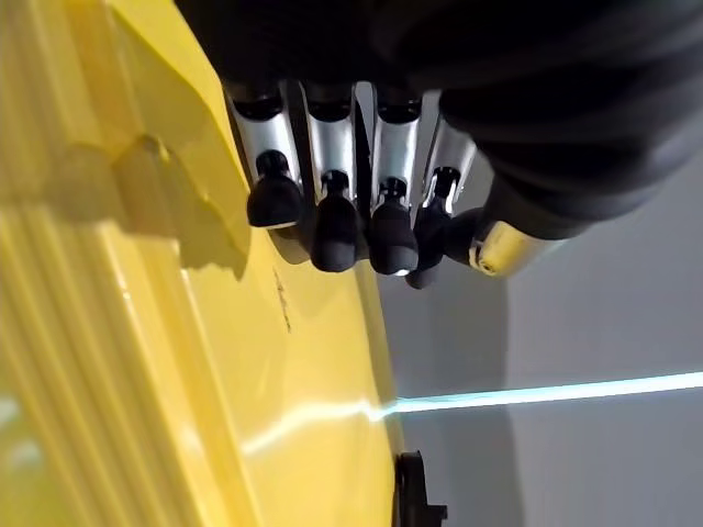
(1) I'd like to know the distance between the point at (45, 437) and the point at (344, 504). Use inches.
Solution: 8.1 inches
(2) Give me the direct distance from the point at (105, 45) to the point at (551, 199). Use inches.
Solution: 5.2 inches
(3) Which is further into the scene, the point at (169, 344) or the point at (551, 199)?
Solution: The point at (169, 344)
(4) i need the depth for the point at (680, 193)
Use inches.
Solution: 28.2 inches
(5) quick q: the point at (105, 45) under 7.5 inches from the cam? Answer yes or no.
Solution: Yes
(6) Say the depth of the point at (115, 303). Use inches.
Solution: 3.9 inches
